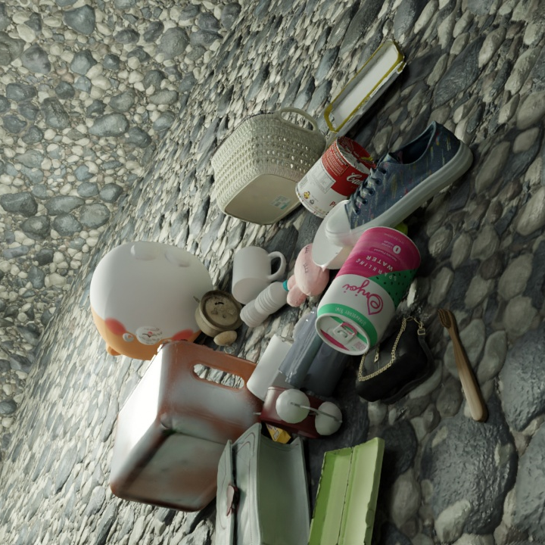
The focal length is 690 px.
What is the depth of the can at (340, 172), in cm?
118.6
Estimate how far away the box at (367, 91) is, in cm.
129.9
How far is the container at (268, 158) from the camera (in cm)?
137.8
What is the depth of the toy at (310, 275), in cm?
116.0
